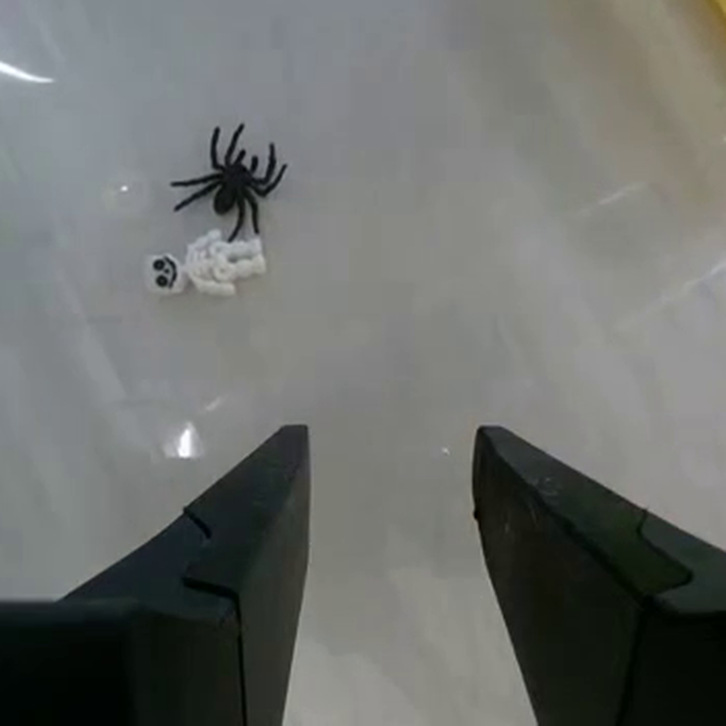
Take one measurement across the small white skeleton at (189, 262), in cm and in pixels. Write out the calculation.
Real size ≈ 3.4 cm
Endpoints: (145, 262), (265, 262)
Size in pixels = 265 − 145 = 120 px
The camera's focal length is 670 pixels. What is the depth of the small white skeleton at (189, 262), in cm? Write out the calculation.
Depth = focal length × real size / size in pixels = 670 × 3.4 / 120 = 19.0 cm
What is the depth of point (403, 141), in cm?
21.0
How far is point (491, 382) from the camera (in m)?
0.203
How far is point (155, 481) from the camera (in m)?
0.193
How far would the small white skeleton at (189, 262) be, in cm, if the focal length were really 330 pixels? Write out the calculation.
Depth = focal length × real size / size in pixels = 330 × 3.4 / 120 = 9.3 cm
